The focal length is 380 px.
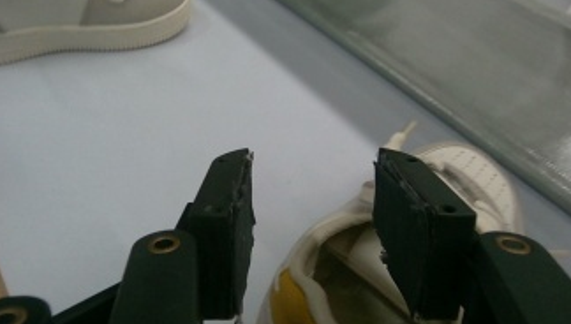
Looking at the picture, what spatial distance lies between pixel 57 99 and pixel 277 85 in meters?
0.14

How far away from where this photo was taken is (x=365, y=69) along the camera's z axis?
29.1cm

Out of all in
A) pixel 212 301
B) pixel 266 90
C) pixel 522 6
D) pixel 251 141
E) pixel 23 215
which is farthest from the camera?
pixel 522 6

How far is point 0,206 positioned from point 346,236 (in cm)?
16.3

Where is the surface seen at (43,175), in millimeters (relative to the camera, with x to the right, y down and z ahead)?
(-122, 7, 191)

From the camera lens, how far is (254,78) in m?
0.27

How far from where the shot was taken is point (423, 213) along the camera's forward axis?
7.3 cm

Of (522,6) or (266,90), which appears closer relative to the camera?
(266,90)

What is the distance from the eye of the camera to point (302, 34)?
310mm

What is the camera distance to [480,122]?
26.4cm

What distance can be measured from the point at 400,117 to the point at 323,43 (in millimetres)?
93

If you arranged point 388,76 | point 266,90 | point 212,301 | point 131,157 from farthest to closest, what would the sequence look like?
point 388,76 → point 266,90 → point 131,157 → point 212,301

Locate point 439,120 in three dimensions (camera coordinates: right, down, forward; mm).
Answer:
(106, -29, 264)

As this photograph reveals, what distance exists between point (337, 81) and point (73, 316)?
24.1 cm

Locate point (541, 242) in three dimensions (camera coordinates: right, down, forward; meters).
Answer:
(0.139, 0.043, 0.208)

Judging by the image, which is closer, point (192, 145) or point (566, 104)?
point (192, 145)

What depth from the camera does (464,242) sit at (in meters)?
0.07

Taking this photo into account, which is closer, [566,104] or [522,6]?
[566,104]

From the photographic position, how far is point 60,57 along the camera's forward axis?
0.818ft

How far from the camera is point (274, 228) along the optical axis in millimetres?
190

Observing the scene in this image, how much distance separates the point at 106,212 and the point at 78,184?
23 mm

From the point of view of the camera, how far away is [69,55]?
252 mm

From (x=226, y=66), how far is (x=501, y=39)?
0.835 ft
